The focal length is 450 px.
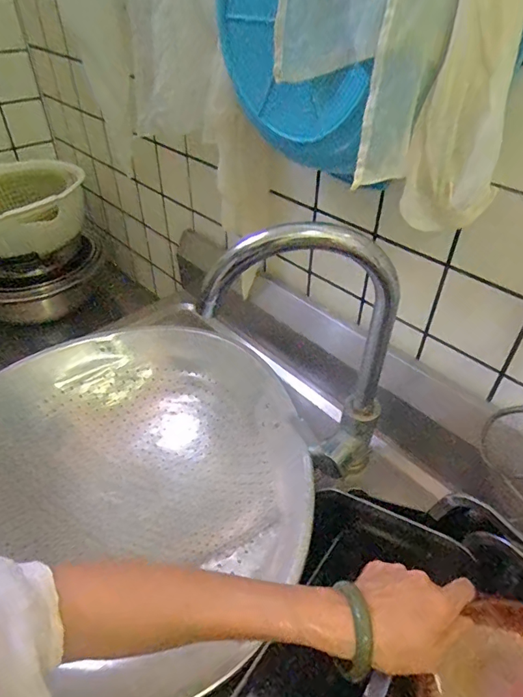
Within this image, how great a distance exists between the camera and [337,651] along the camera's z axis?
1.081 feet

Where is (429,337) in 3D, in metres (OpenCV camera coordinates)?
(0.219, -0.014, 0.590)

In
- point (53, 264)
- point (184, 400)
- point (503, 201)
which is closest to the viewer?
point (503, 201)

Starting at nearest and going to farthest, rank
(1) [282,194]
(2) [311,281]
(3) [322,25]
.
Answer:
1. (3) [322,25]
2. (1) [282,194]
3. (2) [311,281]

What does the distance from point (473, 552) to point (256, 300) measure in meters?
0.47

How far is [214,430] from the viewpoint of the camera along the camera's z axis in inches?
29.02

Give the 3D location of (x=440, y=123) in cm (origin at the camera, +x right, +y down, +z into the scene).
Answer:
(13.9, -17.5, 35.1)

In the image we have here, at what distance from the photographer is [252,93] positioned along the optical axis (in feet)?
1.47

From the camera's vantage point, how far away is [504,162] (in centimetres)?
42.2

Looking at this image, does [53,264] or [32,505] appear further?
[53,264]

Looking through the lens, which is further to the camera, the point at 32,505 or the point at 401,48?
the point at 32,505

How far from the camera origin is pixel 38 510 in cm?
64.0

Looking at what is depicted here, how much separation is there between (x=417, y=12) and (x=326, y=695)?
0.62 metres

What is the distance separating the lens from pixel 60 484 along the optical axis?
0.68 m

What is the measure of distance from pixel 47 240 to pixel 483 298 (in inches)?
35.88

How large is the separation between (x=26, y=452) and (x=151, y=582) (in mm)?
452

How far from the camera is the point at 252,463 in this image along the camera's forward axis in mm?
653

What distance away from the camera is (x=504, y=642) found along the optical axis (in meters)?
0.39

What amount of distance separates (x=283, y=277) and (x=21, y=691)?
57.2 centimetres

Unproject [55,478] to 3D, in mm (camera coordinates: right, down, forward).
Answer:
(-315, 200, 691)

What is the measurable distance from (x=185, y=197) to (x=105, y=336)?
12.54 inches

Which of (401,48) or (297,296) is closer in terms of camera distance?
(401,48)

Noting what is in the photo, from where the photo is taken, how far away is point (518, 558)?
1.440ft
